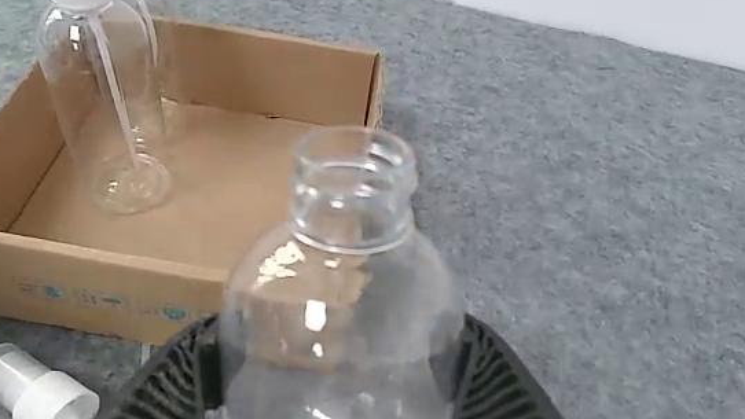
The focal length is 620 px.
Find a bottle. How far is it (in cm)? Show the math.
Position in the image: (95, 55)
Opposite edges: (38, 51), (145, 28)
Span in pixels = sqrt((145 - 38)^2 + (51 - 28)^2) = 109 px
Real span ≈ 4.0 cm
Depth = focal length * real span / span in pixels = 620 * 4.0 / 109 = 22.8 cm
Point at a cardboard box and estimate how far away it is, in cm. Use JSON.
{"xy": [13, 241], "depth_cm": 20.9}
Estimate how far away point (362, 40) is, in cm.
42.4
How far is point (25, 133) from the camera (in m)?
0.28
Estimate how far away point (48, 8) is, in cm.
23.1
